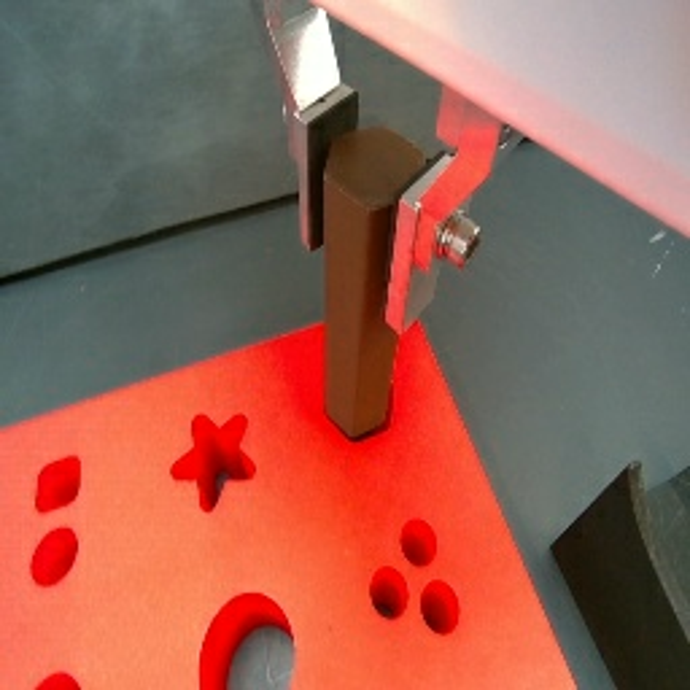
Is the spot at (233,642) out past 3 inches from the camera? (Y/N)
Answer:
Y.
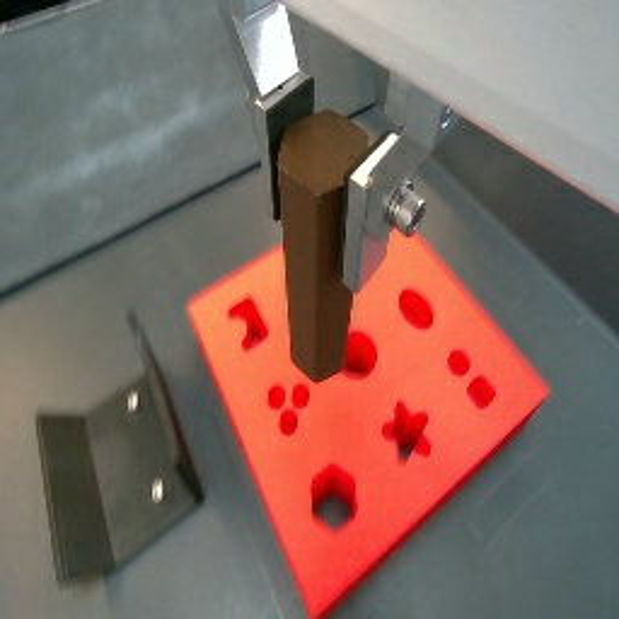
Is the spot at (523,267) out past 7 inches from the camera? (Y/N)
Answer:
Y.
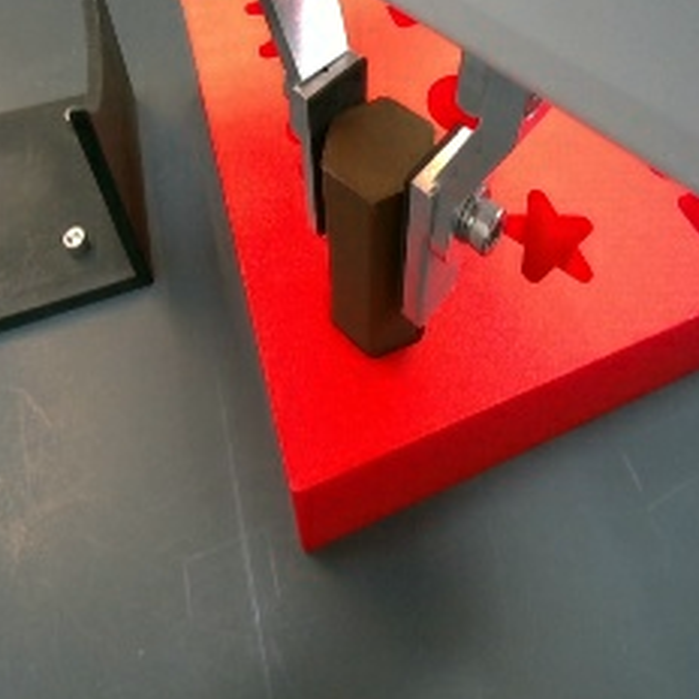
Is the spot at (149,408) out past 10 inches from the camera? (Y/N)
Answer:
N.
